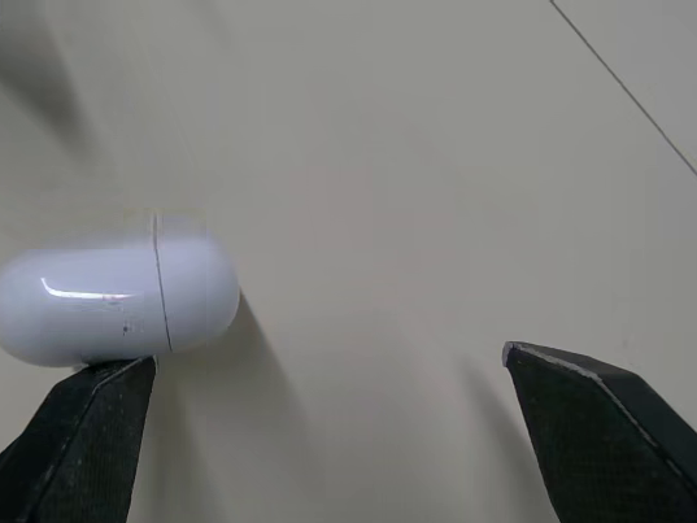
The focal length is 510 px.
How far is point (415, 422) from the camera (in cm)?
11.9
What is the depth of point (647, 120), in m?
0.187
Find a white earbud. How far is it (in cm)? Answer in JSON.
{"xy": [157, 295], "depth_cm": 8.8}
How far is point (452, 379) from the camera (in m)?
0.124
